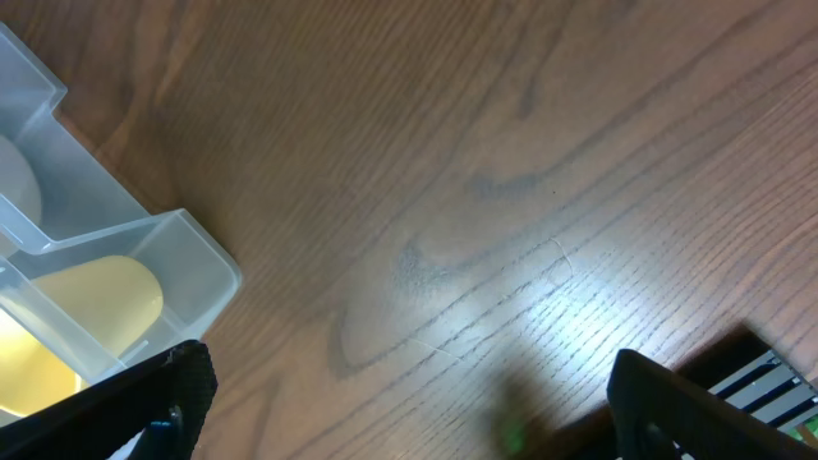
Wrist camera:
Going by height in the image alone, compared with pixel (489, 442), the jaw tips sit higher.
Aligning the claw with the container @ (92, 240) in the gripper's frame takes 226 millimeters left and 60 millimeters down.
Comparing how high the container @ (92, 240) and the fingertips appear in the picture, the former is higher.
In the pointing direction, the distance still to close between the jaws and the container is 191 millimeters.
